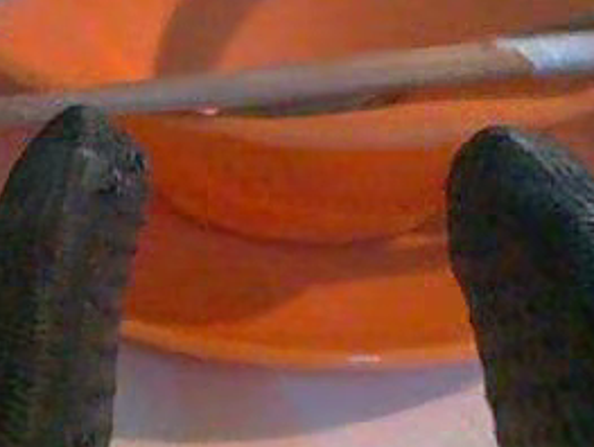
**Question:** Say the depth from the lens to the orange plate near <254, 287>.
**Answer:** 22.4 cm

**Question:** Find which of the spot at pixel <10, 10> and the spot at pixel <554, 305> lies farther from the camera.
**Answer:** The spot at pixel <10, 10>

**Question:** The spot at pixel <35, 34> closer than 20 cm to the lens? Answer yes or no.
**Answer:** No

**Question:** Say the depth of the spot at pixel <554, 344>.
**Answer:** 7.8 cm

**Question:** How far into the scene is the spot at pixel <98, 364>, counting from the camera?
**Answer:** 7.6 cm

